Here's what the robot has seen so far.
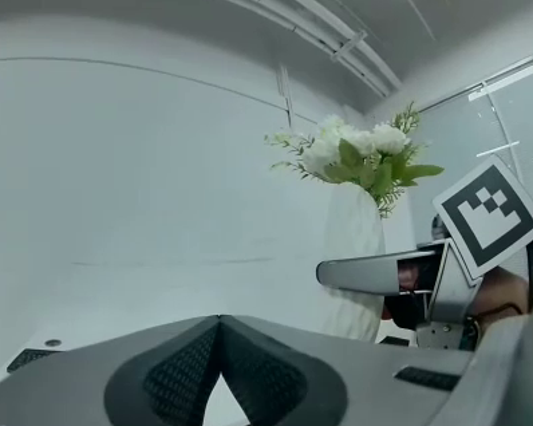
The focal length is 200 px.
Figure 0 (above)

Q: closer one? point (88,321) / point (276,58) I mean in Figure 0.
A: Point (88,321).
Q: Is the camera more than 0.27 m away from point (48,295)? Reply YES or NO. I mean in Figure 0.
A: YES.
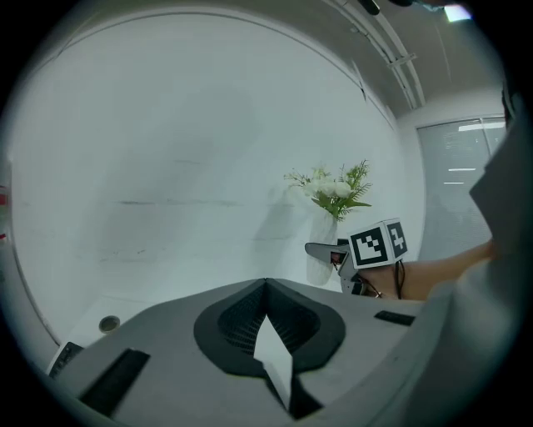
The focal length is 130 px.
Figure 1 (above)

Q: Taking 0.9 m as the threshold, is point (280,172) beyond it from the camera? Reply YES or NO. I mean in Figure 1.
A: NO.
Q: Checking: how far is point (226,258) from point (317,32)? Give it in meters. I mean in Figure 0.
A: 2.326 m.
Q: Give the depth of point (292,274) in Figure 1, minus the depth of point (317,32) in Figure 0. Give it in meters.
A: -1.233 m.
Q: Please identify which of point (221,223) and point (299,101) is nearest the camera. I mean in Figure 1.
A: Point (221,223).
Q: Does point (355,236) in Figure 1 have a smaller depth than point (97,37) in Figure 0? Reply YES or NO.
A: YES.
